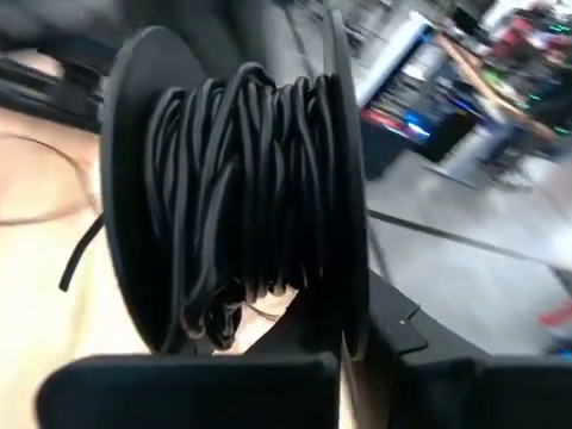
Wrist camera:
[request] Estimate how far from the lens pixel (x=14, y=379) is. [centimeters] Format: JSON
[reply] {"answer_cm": 32.8}
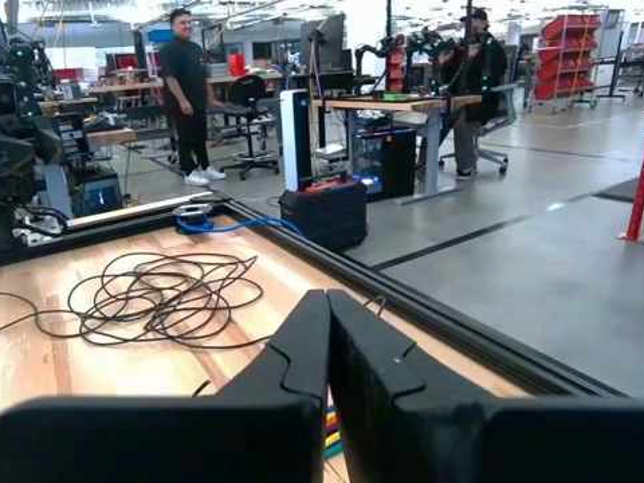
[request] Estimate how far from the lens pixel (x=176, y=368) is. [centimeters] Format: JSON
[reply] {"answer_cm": 38.7}
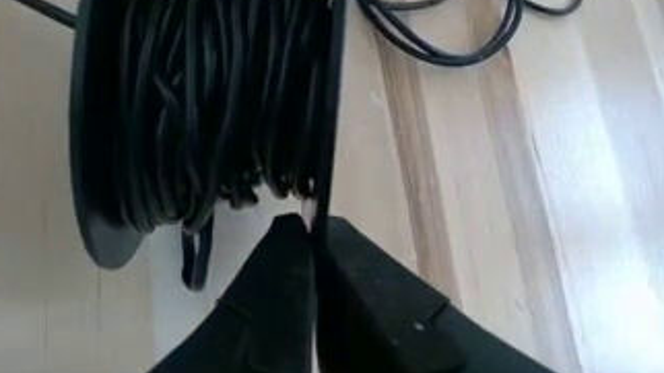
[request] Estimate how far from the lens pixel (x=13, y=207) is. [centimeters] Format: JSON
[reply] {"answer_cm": 12.6}
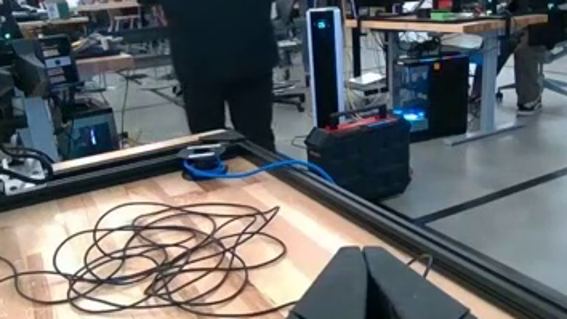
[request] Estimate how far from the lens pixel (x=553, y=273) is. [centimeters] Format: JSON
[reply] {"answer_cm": 177.5}
